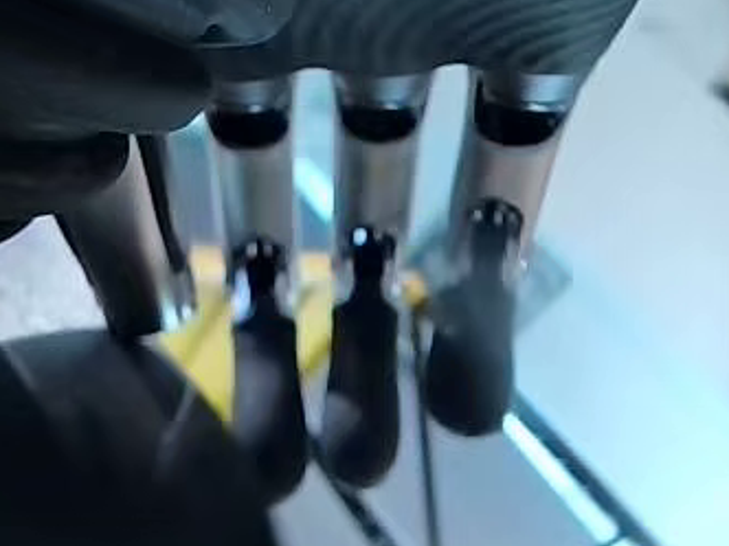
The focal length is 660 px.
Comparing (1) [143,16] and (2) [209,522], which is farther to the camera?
(2) [209,522]

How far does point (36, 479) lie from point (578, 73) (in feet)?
0.35

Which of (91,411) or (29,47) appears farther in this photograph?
(91,411)

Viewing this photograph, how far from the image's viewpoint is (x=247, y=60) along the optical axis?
96mm

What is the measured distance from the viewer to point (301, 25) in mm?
92

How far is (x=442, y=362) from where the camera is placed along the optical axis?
0.427 feet

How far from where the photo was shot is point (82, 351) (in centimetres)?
10.7

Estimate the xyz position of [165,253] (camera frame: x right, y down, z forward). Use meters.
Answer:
(-0.035, -0.004, 0.116)

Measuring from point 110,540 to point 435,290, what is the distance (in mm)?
72

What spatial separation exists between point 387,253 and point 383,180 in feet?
0.06

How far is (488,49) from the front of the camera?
108mm

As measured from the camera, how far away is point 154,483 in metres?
0.10

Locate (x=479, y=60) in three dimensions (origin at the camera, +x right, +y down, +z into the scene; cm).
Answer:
(1.7, -3.3, 11.1)

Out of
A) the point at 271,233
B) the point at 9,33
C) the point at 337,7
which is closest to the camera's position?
the point at 9,33

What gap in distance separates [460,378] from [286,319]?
0.04 metres

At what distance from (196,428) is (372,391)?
0.04 meters

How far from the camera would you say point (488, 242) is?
0.13 m

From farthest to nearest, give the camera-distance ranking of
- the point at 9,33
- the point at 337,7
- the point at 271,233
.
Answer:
the point at 271,233
the point at 337,7
the point at 9,33

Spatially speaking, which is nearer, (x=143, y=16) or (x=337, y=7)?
(x=143, y=16)

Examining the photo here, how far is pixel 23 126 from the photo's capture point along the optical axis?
5.6cm

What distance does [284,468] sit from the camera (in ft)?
0.43

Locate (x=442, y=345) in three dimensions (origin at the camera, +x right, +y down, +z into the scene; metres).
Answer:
(0.015, 0.014, 0.129)
